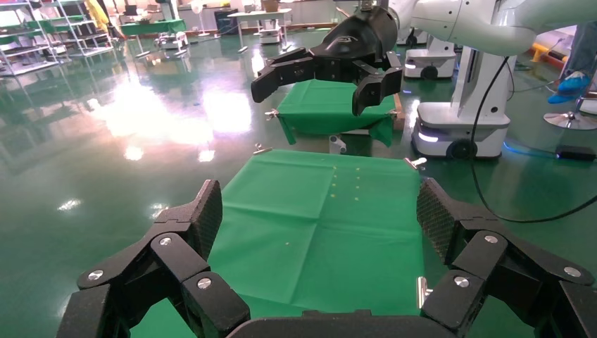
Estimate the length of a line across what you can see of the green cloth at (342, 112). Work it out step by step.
Physical span ≈ 52.2 cm
Endpoints: (278, 111), (388, 114)
Span in the image = √((388 − 278)² + (114 − 111)²) = 110 px
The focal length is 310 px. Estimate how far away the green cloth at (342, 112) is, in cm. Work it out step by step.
Depth = focal length × physical span ÷ span in the image = 310 × 52.2 ÷ 110 = 147.1 cm
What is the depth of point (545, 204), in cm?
160.4
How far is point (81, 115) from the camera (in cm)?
307.6
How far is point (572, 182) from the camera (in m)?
1.752
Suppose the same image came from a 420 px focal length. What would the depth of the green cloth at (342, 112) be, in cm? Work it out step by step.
Depth = focal length × physical span ÷ span in the image = 420 × 52.2 ÷ 110 = 199.3 cm
